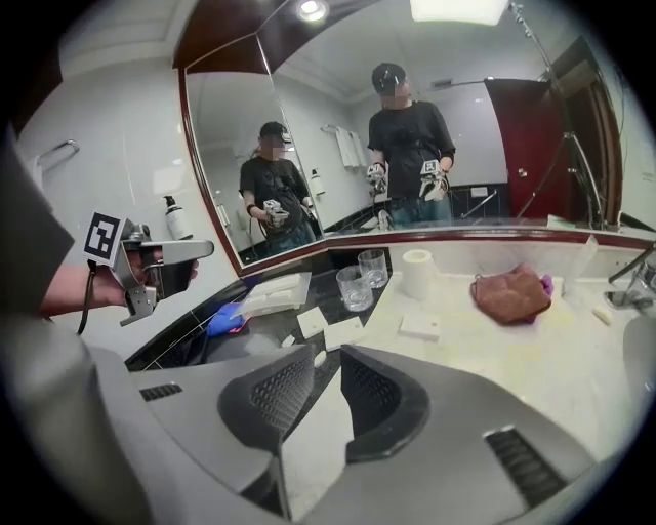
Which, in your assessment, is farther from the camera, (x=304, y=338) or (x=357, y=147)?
(x=357, y=147)

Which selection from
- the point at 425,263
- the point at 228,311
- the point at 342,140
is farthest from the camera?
the point at 342,140

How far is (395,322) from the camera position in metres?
0.306

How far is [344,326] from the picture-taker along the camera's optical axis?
12.76 inches

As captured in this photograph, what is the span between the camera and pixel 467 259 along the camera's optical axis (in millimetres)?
319

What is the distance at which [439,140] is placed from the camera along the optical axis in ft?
1.962

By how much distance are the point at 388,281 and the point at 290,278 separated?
1.105ft

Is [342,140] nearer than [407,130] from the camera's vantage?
No

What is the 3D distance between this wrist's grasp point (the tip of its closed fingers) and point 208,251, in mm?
208

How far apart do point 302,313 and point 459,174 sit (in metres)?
2.572

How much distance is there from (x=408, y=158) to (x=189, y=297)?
1.218m

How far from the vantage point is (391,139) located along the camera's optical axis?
0.703m

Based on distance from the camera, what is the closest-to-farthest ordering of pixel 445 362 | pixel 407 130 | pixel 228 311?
1. pixel 445 362
2. pixel 228 311
3. pixel 407 130

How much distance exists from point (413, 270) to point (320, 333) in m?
0.253

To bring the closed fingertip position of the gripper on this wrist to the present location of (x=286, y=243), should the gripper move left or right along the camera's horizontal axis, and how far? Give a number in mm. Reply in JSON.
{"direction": "left", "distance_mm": 157}

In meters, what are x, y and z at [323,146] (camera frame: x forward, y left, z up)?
(0.988, 0.044, 0.900)

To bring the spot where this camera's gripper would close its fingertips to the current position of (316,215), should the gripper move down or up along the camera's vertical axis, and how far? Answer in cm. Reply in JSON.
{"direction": "up", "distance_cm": 23.5}

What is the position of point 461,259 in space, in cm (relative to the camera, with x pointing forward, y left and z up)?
(33.0, -34.5, 1.6)

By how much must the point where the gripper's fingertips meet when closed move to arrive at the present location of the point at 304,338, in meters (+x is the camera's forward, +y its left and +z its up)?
(0.235, 0.050, -0.118)

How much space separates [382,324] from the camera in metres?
0.312

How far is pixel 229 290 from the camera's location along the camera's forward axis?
0.563 meters

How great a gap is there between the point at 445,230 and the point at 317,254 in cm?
43.0

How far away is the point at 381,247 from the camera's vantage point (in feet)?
1.494

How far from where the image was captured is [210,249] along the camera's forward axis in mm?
197

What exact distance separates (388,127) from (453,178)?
1.732 metres

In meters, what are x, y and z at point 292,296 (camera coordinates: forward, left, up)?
(0.452, 0.110, -0.093)
